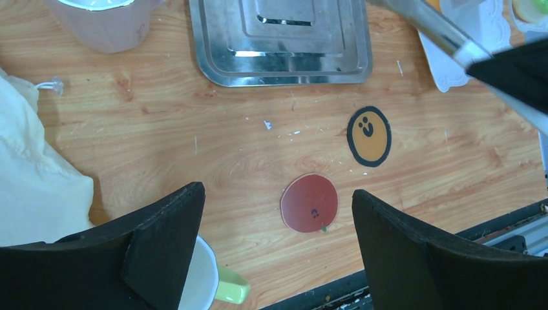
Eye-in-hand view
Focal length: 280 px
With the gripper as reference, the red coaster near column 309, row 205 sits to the right.
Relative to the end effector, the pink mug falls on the left.
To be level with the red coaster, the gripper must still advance 11 centimetres.
